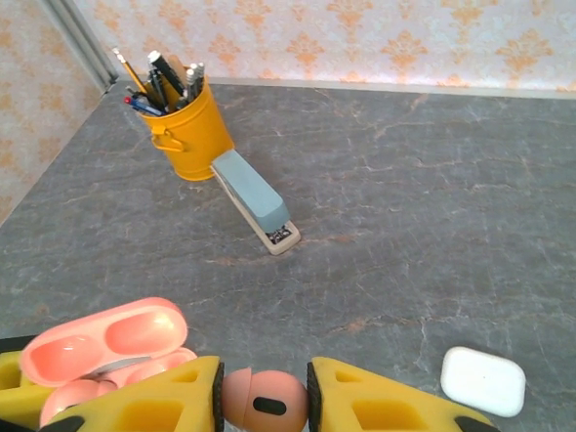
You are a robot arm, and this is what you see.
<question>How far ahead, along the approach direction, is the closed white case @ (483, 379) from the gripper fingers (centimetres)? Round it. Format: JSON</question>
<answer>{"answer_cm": 15}</answer>
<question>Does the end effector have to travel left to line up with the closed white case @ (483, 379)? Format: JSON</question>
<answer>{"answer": false}</answer>
